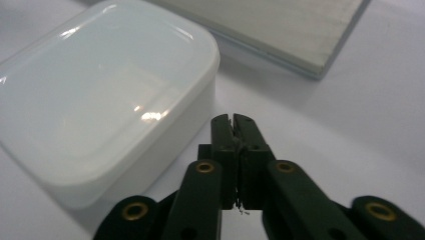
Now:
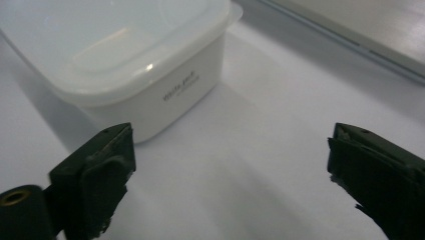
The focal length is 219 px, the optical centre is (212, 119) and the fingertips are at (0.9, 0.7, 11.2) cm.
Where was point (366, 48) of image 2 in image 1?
[264, 51]
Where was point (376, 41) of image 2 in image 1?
[275, 47]
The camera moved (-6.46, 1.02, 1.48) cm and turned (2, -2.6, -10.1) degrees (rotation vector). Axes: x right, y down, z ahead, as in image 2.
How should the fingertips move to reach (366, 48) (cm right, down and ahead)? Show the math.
Match in image 1: (264, 51)
Lens distortion: small
With the camera's turn undone = (264, 51) rotated by (-2, 2.6, 10.1) degrees = (285, 69)
Shift in x = 285 - 366 = -81 px
Pixels from centre = 285 - 212 = 73 px
Depth = (focal length · move right - pixels from centre · move ahead) / shift = (219 · (-6.46) - 73 · 1.48) / (-81) = (-1414.74 - 108.04) / (-81) = -1522.78 / (-81) = 18.8 cm
Right of the camera ≈ 13.4 cm
Down from the camera ≈ -6.2 cm
Offset = (right, down, depth) - fingertips = (13.4, -6.2, 18.8) - (0.9, 0.7, 11.2) = (12.5, -6.9, 7.6) cm
Between the fingers? no
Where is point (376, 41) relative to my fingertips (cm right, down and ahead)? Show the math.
Match in image 1: (275, 47)
Lens distortion: small
With the camera's turn undone = (275, 47) rotated by (-2, 2.6, 10.1) degrees = (296, 67)
Shift in x = 296 - 376 = -80 px
Pixels from centre = 296 - 212 = 84 px
Depth = (focal length · move right - pixels from centre · move ahead) / shift = (219 · (-6.46) - 84 · 1.48) / (-80) = (-1414.74 - 124.32) / (-80) = -1539.06 / (-80) = 19.2 cm
Right of the camera ≈ 14.6 cm
Down from the camera ≈ -6.9 cm
Offset = (right, down, depth) - fingertips = (14.6, -6.9, 19.2) - (0.9, 0.7, 11.2) = (13.7, -7.6, 8.0) cm
Between the fingers? no
